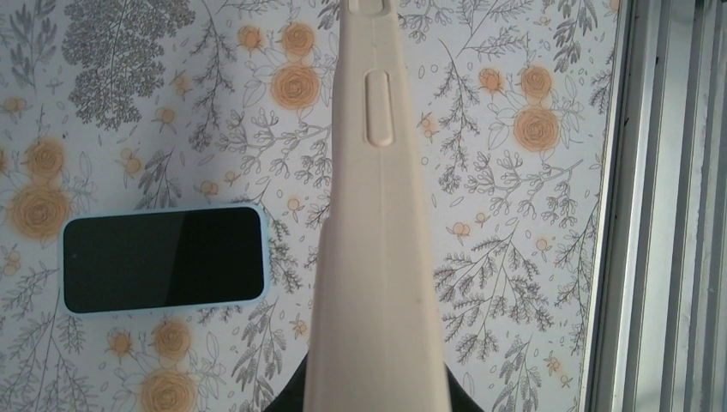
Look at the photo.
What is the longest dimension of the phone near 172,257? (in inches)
Probably 6.0 in.

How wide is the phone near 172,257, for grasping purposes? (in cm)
Around 7.2 cm, I'd say.

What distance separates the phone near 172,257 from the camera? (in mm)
It's roughly 275 mm from the lens.

